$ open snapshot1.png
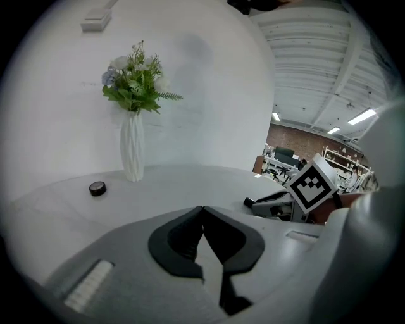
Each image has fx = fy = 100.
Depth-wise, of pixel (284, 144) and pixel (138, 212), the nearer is pixel (138, 212).
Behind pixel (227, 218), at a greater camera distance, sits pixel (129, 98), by 3.6 inches.
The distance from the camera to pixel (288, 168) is 91.9 inches.
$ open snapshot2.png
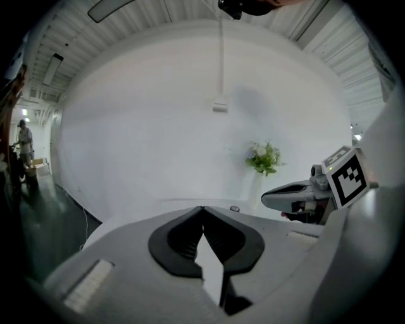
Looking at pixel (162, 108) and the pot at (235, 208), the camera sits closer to the pot at (235, 208).
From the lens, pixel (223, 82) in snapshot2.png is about 19.7 inches away.
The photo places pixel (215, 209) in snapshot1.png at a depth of 3.8 inches.
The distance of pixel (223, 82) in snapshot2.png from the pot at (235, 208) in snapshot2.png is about 29.2 inches.
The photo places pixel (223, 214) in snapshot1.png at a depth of 3.3 inches.
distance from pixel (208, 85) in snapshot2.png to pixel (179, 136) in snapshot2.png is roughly 14.7 inches
